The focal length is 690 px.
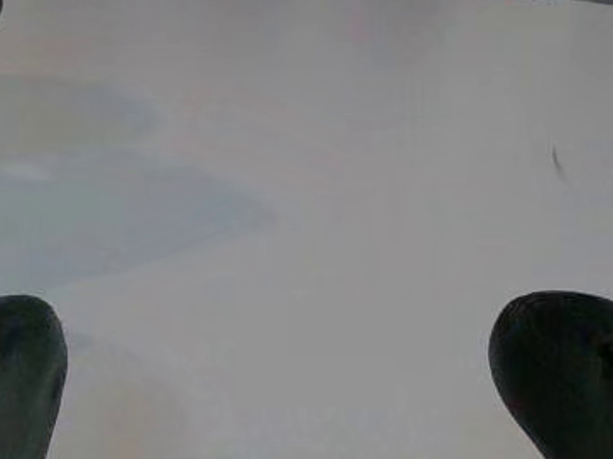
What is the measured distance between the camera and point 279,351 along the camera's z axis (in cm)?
15.9

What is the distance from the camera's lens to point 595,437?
0.272 feet

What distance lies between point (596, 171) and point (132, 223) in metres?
0.186

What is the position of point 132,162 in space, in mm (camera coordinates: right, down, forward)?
(-58, -22, 226)

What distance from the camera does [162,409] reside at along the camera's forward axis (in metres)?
0.137

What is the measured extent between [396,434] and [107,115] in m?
0.169

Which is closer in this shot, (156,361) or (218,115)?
(156,361)

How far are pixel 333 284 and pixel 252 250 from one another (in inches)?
1.01

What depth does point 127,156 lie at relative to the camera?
229 mm

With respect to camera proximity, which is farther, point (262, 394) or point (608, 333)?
point (262, 394)

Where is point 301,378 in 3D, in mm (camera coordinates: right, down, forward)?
(-1, 34, 152)

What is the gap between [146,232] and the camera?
19.2 cm

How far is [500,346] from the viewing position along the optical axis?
0.337 ft

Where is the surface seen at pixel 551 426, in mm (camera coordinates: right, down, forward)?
(32, 26, 92)

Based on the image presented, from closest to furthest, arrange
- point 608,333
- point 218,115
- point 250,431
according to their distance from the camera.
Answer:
point 608,333, point 250,431, point 218,115

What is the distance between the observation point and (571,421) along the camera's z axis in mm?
87

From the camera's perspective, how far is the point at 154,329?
15.8cm

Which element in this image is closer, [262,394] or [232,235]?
[262,394]

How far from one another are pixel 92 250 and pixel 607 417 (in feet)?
0.448

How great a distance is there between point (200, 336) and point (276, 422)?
0.099 ft

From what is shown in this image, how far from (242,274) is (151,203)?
0.043 m

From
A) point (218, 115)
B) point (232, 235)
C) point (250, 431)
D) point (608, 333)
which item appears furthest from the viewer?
point (218, 115)

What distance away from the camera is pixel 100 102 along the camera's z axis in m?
0.264
